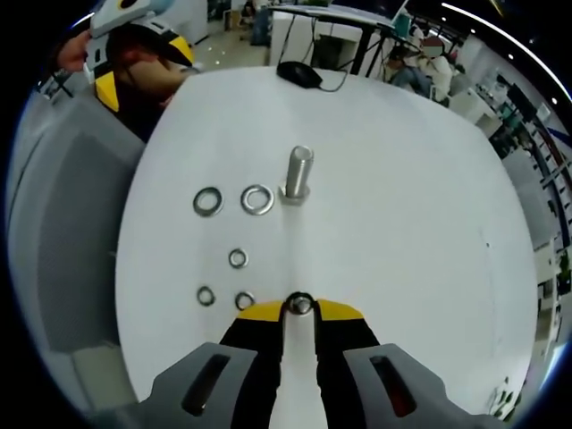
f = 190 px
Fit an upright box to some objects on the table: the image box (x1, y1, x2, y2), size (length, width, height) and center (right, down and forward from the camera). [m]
silver metal bolt: [280, 146, 314, 206], [0.029, 0.020, 0.067], [0.010, -0.032, 0.175] m

